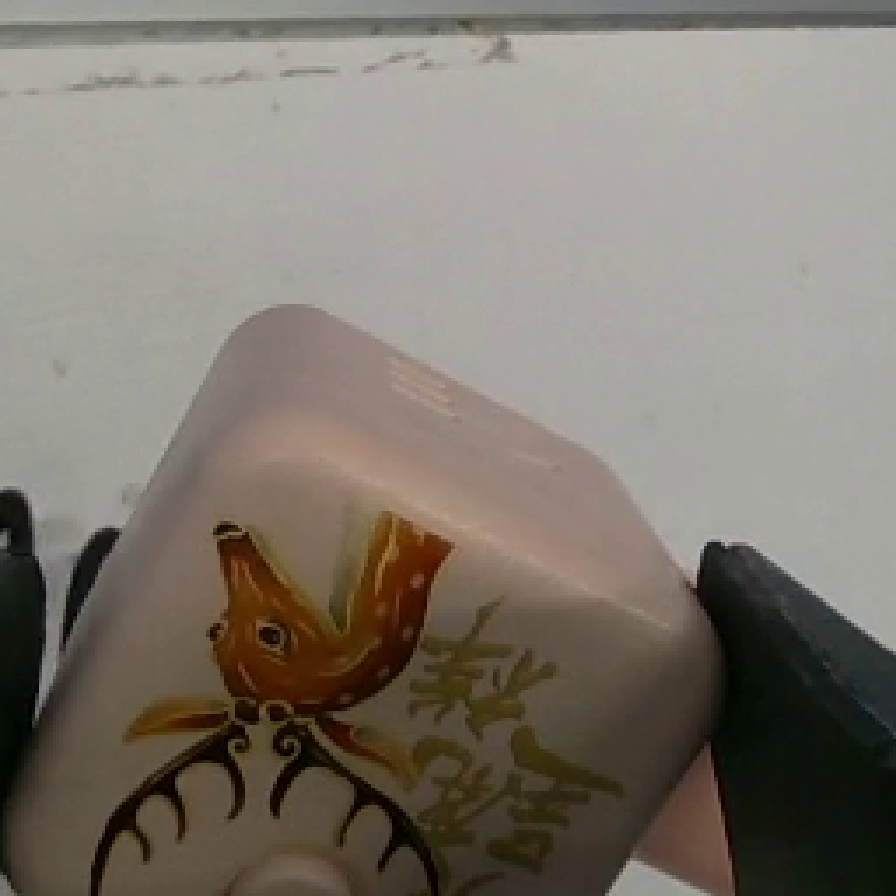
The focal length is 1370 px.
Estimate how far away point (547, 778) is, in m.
0.127
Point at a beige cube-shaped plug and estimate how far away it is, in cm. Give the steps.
Location: (386, 694)
Edge pixels: (104, 573), (631, 849)
Size in the image = √((631 − 104)² + (849 − 573)²) = 595 px
Physical size ≈ 5.6 cm
Depth = focal length × physical size ÷ size in the image = 1370 × 5.6 ÷ 595 = 12.9 cm
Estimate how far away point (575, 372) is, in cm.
50.9
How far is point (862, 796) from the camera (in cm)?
9.5
